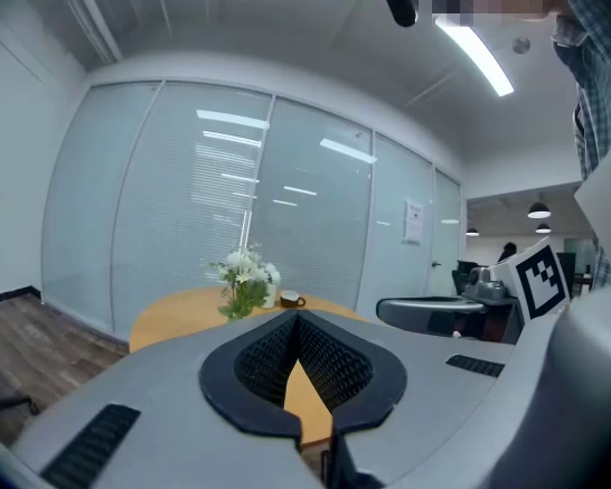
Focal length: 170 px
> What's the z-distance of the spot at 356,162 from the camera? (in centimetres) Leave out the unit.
146.7
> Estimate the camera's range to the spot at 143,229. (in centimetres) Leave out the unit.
92.9
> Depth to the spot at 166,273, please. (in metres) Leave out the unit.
1.009
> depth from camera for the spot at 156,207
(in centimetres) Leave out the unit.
95.1
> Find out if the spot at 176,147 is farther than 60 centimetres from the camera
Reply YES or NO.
YES
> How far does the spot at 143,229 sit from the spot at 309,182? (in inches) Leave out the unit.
53.0
